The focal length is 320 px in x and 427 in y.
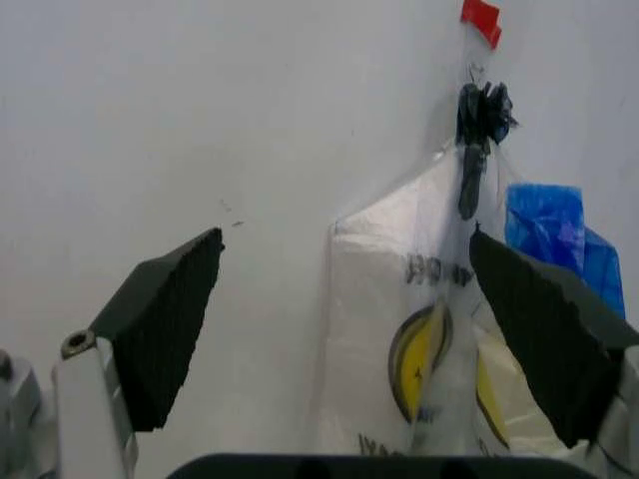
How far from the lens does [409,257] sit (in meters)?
0.356

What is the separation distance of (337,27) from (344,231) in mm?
163

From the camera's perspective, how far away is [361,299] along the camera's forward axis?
0.367 m

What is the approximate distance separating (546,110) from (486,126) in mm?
136

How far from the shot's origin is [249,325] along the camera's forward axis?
382 millimetres

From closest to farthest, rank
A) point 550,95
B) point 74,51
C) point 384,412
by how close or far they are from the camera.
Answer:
point 74,51 < point 384,412 < point 550,95

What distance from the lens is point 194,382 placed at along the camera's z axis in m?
0.378

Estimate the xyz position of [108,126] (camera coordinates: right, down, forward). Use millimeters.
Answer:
(-196, -82, 298)

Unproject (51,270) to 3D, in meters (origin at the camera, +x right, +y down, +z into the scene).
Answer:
(-0.260, 0.020, 0.312)

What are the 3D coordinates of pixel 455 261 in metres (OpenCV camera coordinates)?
(0.179, 0.018, 0.421)

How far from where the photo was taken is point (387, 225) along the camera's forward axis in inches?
14.39

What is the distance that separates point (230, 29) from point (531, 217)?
1.038 ft

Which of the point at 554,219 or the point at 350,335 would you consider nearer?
the point at 554,219

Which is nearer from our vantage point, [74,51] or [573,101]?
[74,51]

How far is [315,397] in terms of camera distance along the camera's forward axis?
0.427 m

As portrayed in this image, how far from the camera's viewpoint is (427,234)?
1.179 ft

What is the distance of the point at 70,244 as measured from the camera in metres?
0.311

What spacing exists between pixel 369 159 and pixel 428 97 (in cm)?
8.9

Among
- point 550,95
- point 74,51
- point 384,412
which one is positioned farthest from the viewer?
point 550,95

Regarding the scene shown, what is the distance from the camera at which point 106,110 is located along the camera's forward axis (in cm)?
29.5

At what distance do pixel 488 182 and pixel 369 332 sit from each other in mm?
226

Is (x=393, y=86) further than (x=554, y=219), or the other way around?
(x=393, y=86)

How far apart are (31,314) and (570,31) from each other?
0.664 meters
